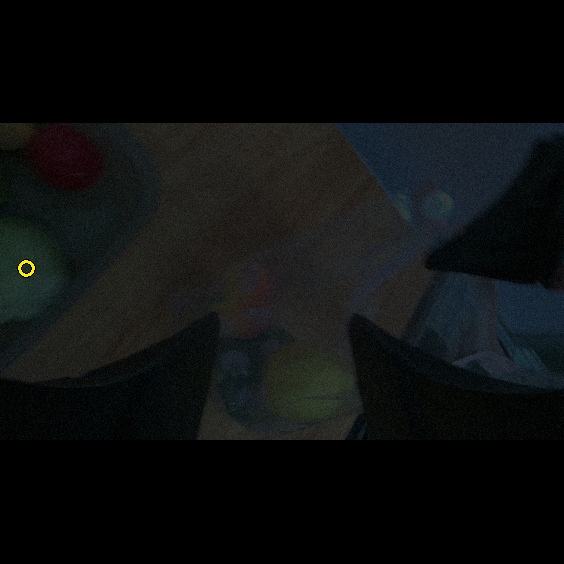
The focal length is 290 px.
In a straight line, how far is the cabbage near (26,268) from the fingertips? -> 25.2 cm away.
